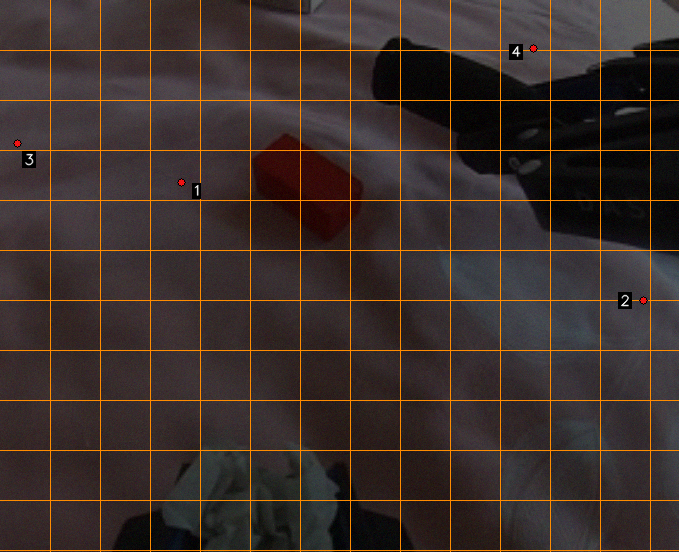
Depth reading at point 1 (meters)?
Depth: 0.190 m.
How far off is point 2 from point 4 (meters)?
It's about 0.206 m.
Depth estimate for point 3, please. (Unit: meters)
Maybe 0.202 m.
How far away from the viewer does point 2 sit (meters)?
0.176 m, roughly.
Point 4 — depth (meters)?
Its depth is about 0.292 m.
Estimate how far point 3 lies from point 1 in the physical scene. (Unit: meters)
Close to 0.106 m.
